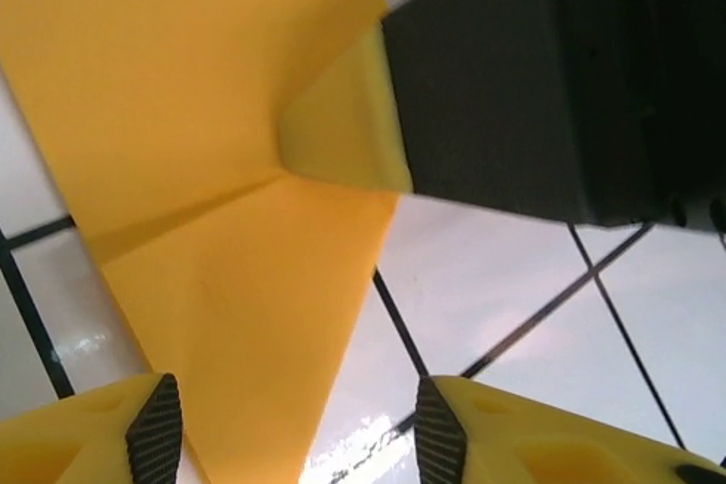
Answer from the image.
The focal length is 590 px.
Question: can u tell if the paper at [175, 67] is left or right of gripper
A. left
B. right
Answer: A. left

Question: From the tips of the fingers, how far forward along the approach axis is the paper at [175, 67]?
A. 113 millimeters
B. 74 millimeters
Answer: A. 113 millimeters

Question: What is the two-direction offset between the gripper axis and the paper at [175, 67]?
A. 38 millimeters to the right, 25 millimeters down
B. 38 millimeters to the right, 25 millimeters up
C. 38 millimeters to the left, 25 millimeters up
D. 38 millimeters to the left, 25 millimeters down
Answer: C. 38 millimeters to the left, 25 millimeters up

